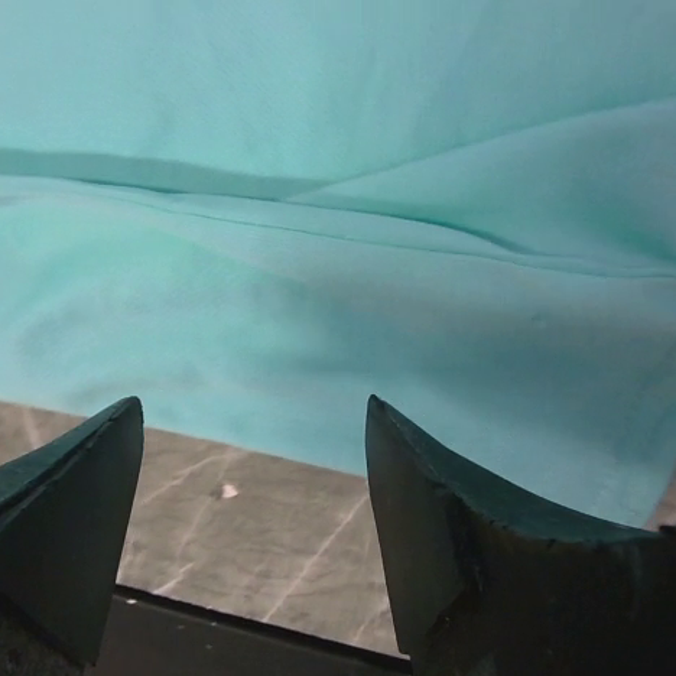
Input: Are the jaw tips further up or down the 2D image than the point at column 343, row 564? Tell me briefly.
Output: In the 2D image, the jaw tips appear further up.
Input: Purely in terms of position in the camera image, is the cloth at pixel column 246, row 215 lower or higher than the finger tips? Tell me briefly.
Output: In the camera image, the cloth at pixel column 246, row 215 appears higher than the finger tips.
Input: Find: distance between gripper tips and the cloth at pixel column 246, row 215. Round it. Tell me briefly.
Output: 7 centimeters from the fingertips.
